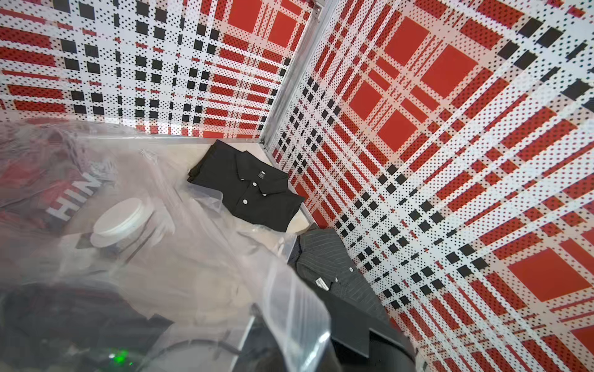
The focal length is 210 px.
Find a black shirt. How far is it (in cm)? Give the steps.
Location: (258, 199)
Opposite edges: (200, 160), (294, 213)
Span in the image = √((294 − 200)² + (213 − 160)²) = 108 px
Physical span ≈ 29.0 cm
Depth = focal length × physical span ÷ span in the image = 210 × 29.0 ÷ 108 = 56.4 cm
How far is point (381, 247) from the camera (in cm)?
57.3
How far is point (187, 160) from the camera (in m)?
0.57
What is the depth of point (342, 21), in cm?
56.1
